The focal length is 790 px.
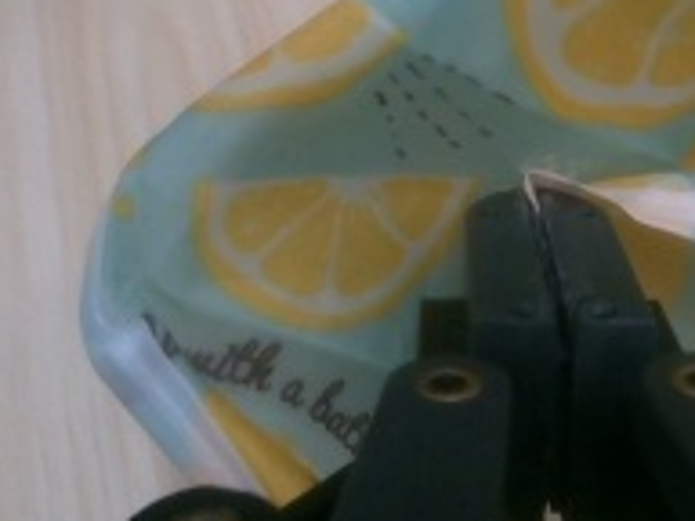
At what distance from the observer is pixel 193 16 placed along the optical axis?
153mm

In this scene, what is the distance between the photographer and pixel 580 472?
0.254 ft

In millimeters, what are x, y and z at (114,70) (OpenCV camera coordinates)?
(-44, -36, 155)

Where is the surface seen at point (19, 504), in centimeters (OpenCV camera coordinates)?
(-5.2, 3.9, 13.8)

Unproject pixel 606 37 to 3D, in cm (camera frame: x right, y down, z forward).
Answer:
(4.1, -3.6, 12.0)

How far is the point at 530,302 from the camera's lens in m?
0.078

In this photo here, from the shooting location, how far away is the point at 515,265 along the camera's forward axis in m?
0.085

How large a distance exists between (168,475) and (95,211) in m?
0.047

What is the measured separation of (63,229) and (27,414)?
0.031 meters

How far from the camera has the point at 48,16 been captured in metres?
0.163

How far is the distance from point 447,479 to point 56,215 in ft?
0.365

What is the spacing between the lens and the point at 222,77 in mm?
140

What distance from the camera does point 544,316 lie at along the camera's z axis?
0.252 feet

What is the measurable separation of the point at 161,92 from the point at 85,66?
0.057 ft

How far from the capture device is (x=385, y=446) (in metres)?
0.063

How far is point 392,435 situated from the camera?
0.064 m

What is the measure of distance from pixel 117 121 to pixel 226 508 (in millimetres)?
105
